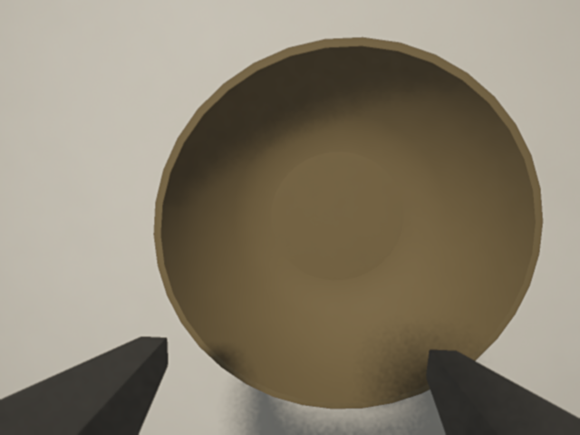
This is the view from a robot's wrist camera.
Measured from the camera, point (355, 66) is 16.7 centimeters away.
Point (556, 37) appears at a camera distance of 19.3 centimeters.
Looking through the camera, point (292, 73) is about 16.7 centimeters away.
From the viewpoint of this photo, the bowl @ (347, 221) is 21.2 centimeters away.
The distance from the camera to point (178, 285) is 18.3 centimeters.
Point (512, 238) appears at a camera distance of 17.9 centimeters.
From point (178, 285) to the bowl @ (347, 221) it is 8.6 centimeters.
